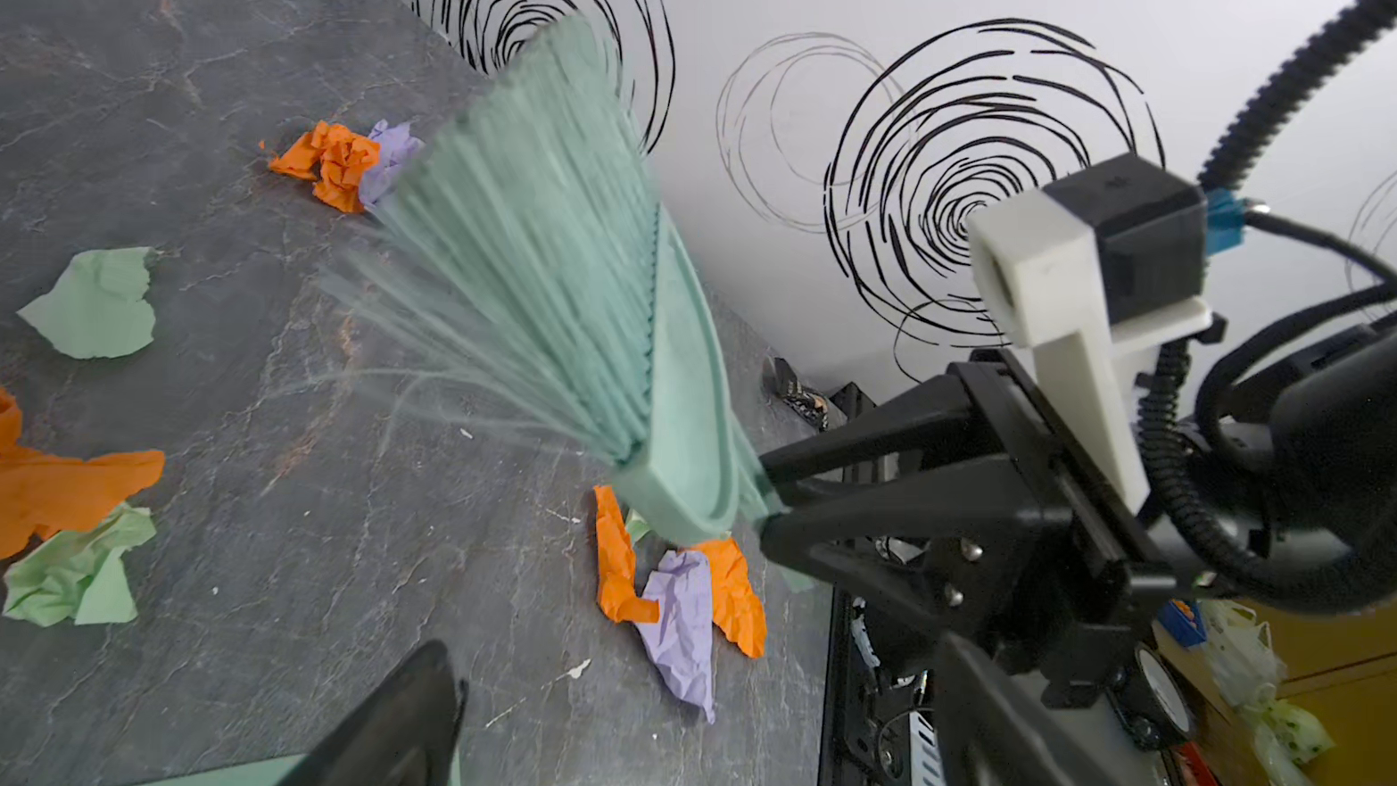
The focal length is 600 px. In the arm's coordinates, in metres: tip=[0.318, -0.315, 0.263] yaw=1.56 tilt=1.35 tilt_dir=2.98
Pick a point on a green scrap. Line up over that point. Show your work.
Green scrap: at (95, 318)
Going straight down, the gripper lands: below the image
Gap right in the image ≈ -0.180 m
Gap up in the image ≈ 0.181 m
Image right, in the arm's axes = (cos(yaw), sin(yaw)) = (cos(1.56), sin(1.56)) = (0.011, 1.000)
Image up, in the arm's axes = (-sin(yaw), cos(yaw)) = (-1.000, 0.011)
Move = gap right × image right + gap up × image up = -0.180 × (0.011, 1.000) + 0.181 × (-1.000, 0.011) = (-0.183, -0.178) m
New position = tip + move = (0.318, -0.315) + (-0.183, -0.178) = (0.135, -0.493) m
Length of the move = √((-0.183)² + (-0.178)²) = 0.255 m
Lined up to begin with (within 0.02 m)? 0.255 ≥ 0.02, so no
